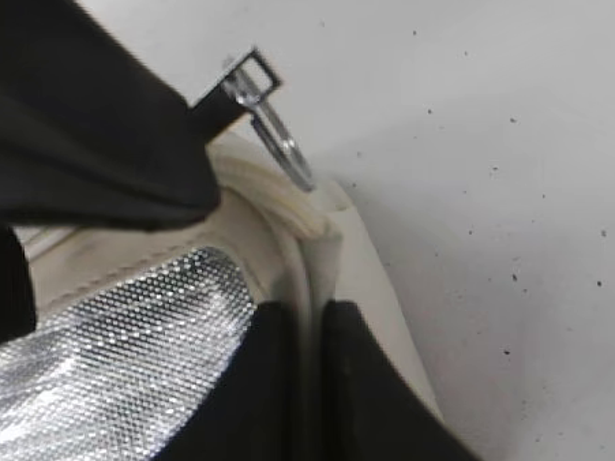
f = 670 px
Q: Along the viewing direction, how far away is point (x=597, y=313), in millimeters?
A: About 222 mm
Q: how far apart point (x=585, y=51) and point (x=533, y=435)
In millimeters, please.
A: About 130 mm
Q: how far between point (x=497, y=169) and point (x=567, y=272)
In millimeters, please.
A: About 41 mm
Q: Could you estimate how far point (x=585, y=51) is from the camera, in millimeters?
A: About 220 mm
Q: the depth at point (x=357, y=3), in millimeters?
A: About 231 mm
